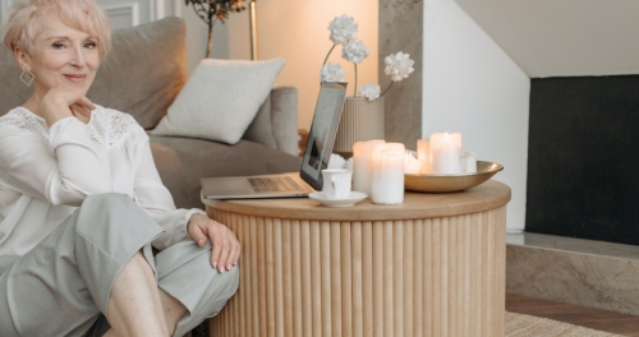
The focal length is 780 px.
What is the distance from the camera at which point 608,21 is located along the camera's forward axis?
8.10ft

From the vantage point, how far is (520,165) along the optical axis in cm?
292

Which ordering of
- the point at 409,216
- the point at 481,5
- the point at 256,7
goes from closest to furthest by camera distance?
the point at 409,216
the point at 481,5
the point at 256,7

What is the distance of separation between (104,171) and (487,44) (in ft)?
5.57

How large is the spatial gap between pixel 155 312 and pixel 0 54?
1641 millimetres

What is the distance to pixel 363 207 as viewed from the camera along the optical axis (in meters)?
1.53

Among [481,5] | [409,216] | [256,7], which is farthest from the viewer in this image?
[256,7]

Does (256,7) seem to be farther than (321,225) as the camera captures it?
Yes

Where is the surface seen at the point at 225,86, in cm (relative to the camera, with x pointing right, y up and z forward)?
(-33, 29, 275)

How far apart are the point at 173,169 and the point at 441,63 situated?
3.39 ft

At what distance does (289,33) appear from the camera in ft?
12.4

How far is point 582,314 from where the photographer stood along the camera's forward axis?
2.35 m

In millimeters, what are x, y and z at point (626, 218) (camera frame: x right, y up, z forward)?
(1023, -169, 2668)

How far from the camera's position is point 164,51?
3017 mm

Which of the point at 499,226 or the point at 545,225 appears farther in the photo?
the point at 545,225

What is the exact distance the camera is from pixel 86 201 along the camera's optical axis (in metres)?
1.45

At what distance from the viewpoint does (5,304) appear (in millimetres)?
1541

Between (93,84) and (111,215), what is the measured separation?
1.51 m

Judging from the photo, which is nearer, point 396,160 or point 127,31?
point 396,160

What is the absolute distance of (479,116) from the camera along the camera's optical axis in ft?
9.39

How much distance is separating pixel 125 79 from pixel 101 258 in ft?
5.29

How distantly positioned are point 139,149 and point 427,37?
130cm

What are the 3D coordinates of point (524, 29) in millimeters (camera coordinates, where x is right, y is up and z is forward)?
(689, 466, 2697)
